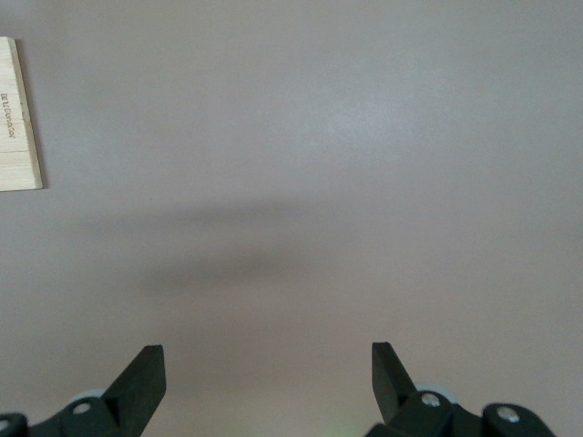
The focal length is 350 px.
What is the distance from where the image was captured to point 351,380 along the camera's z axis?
0.651 metres

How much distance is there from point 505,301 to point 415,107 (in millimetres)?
371

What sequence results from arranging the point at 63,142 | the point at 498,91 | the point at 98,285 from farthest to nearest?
the point at 98,285 → the point at 63,142 → the point at 498,91

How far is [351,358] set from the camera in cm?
64.3

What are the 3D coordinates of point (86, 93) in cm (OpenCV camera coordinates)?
(-33.8, -20.7, 57.1)

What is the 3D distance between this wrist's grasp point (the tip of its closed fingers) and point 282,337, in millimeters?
500

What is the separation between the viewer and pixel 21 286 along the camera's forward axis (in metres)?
0.638

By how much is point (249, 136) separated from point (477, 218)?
40.5 cm

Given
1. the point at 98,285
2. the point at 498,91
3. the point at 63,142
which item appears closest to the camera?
the point at 498,91

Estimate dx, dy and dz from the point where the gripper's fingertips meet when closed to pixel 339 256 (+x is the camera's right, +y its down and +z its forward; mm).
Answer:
(89, 3, 444)

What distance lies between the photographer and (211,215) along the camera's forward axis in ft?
1.976

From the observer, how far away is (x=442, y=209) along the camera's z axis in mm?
587

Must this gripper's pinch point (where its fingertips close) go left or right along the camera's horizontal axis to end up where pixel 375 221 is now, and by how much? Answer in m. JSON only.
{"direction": "right", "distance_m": 0.149}

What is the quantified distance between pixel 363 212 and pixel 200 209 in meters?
0.275

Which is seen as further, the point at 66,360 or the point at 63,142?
the point at 66,360

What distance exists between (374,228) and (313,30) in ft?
1.080

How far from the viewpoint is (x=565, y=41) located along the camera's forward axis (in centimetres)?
53.2

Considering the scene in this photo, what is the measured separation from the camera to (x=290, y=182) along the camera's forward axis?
0.587 m

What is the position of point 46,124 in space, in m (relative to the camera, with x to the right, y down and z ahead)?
(-0.413, -0.160, 0.582)

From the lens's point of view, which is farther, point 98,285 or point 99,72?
point 98,285

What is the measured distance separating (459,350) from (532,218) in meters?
0.262

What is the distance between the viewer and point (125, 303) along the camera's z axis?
0.638m

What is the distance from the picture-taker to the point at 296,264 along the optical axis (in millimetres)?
614

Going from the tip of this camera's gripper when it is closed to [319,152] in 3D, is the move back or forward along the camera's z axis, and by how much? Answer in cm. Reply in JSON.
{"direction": "forward", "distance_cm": 41.2}

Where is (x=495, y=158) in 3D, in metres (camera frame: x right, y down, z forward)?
(0.327, -0.099, 0.568)

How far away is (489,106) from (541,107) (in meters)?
0.081

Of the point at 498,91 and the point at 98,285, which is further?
the point at 98,285
